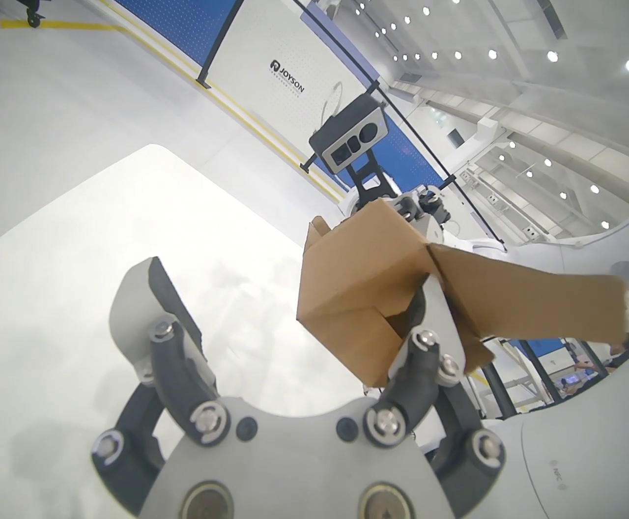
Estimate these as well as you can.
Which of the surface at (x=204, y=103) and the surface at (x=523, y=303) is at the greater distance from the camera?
The more distant is the surface at (x=204, y=103).
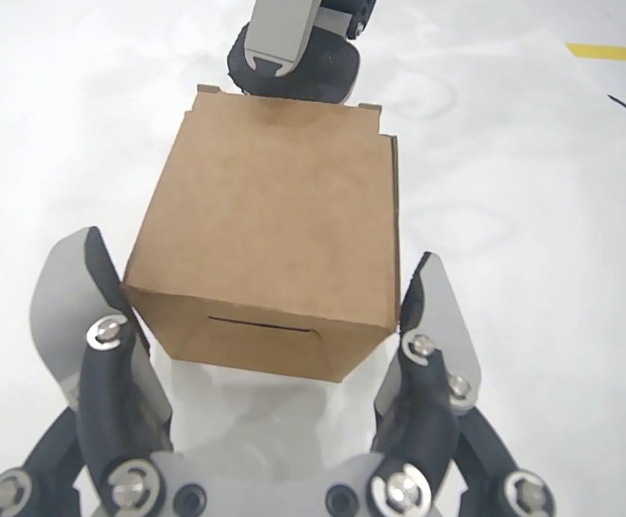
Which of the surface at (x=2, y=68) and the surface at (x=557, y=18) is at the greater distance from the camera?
The more distant is the surface at (x=557, y=18).
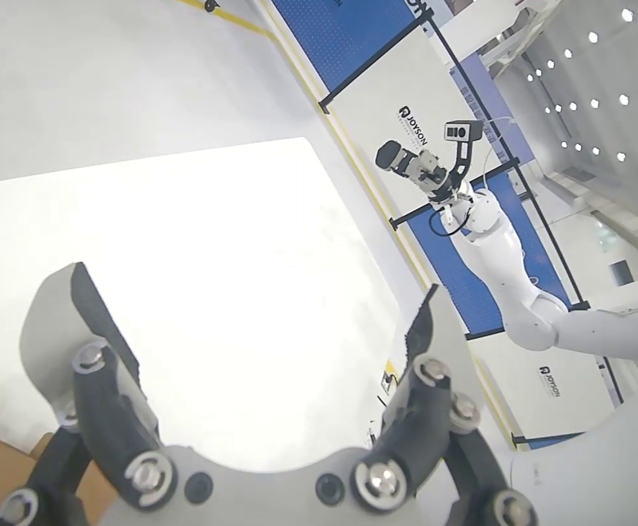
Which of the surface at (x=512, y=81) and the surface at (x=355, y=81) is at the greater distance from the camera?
The more distant is the surface at (x=512, y=81).
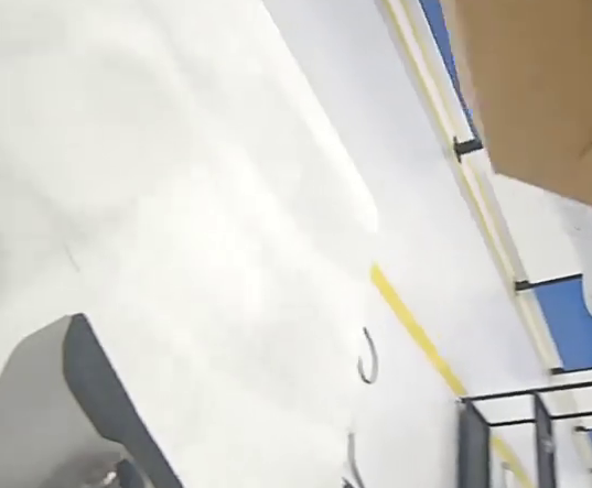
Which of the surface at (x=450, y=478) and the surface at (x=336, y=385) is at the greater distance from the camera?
The more distant is the surface at (x=450, y=478).
